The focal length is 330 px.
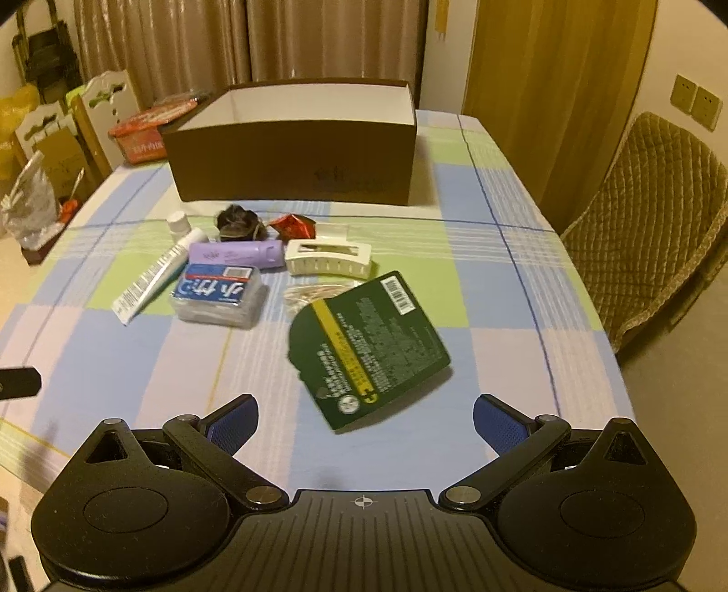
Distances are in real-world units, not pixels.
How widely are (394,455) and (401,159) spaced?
32.6 centimetres

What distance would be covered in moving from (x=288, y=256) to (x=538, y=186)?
857mm

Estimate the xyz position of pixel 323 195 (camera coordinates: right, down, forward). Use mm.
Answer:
(-53, -159, 431)

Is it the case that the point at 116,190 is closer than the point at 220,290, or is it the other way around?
the point at 220,290

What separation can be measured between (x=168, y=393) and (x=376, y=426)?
0.181 metres

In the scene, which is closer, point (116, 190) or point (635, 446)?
point (635, 446)

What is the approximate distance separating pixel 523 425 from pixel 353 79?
0.606m

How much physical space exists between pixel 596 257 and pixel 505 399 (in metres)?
0.759

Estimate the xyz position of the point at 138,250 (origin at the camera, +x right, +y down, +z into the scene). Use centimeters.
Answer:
(-30.2, -8.7, 37.7)

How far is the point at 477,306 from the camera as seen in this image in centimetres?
32.6

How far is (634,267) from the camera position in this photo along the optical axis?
0.609m

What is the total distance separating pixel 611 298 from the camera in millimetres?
702

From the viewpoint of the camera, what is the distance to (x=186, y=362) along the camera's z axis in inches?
10.90

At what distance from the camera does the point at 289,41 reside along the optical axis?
1.162 meters

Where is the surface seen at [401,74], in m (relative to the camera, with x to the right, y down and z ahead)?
(0.173, -1.109, 1.272)

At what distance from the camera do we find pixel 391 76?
1.292 meters

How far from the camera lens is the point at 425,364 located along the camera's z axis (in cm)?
25.5

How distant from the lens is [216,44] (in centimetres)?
113.3

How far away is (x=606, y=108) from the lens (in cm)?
61.9

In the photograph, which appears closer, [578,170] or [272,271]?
[272,271]

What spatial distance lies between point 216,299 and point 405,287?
0.550 feet

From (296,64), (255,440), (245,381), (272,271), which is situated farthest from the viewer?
(296,64)

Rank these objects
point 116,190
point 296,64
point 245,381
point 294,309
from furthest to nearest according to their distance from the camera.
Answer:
1. point 296,64
2. point 116,190
3. point 294,309
4. point 245,381
